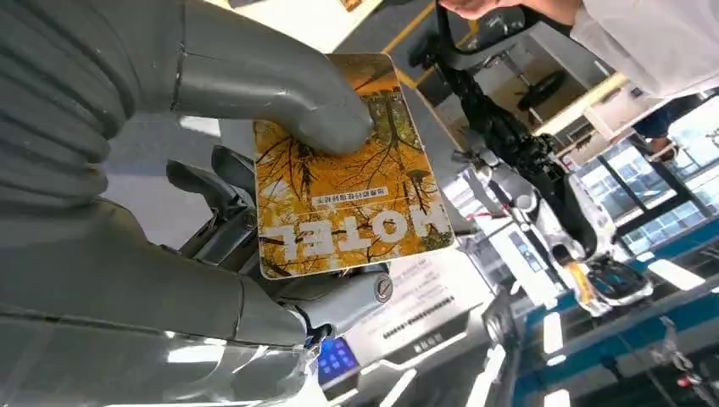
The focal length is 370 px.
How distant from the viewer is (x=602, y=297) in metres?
1.729

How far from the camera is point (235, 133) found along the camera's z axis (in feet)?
4.915

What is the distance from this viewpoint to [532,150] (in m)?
1.836
